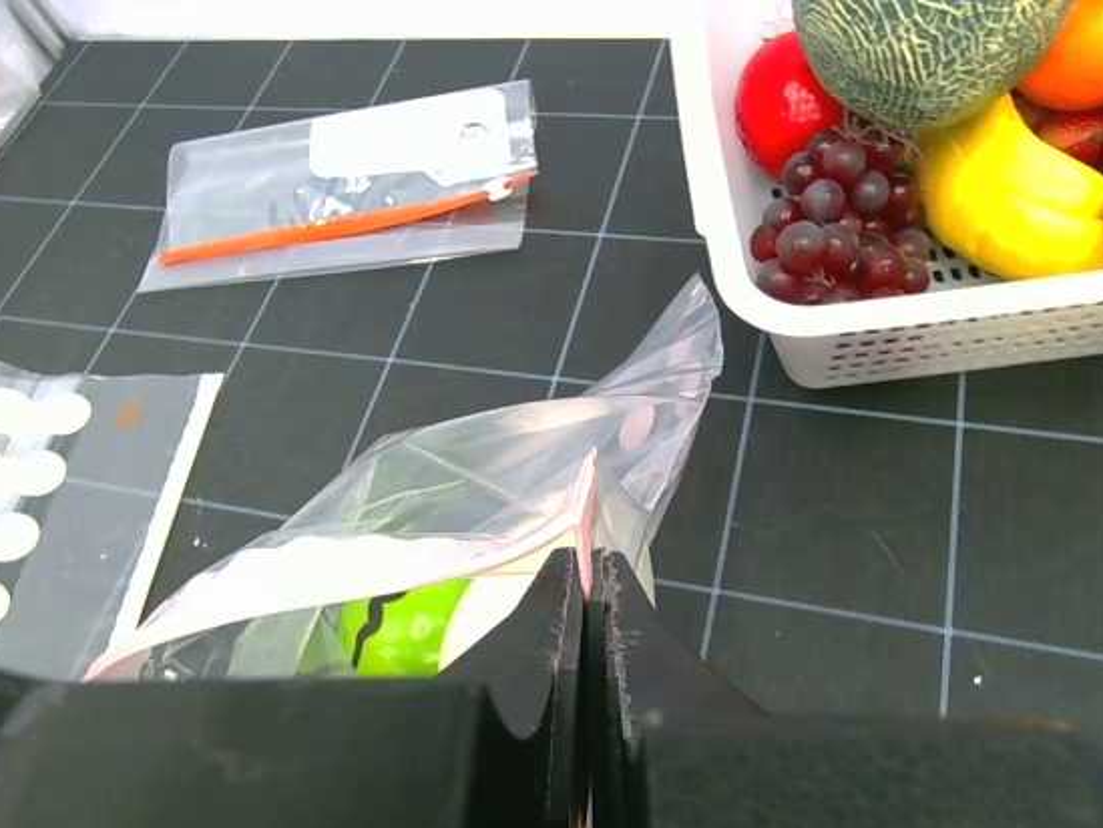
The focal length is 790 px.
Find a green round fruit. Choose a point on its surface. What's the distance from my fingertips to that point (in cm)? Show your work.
Where the fingertips would meet: at (587, 576), depth ~ 14.9 cm
Green round fruit: at (913, 65), depth ~ 31.9 cm
Forward = object depth - fingertip depth = 31.9 - 14.9 = 17.0 cm
Right of the fingertips ~ 13.0 cm
Down from the fingertips ~ -18.8 cm
Total distance = sqrt(forward**2 + right**2 + down**2) = sqrt(17.0**2 + 13.0**2 + (-18.8)**2) = 28.5 cm
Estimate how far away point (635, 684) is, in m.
0.084
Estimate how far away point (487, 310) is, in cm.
47.1
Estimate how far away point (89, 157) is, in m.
0.605
